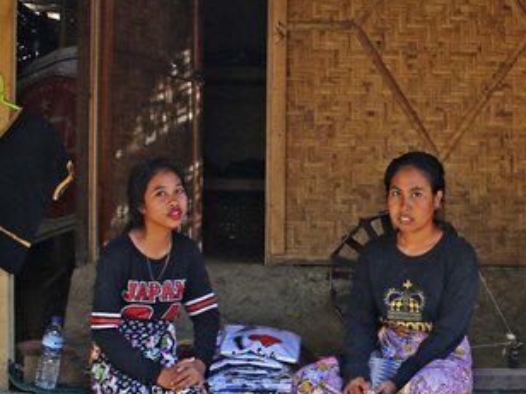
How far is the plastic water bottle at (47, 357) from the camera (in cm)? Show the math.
Edge pixels: (56, 316), (44, 390)
Real span: about 30.7 cm
Span in pixels = sqrt((56 - 44)^2 + (390 - 316)^2) = 75 px
Focal length: about 1200 px
Distance from the camera = focal length * real span / span in pixels = 1200 * 30.7 / 75 = 491.2 cm
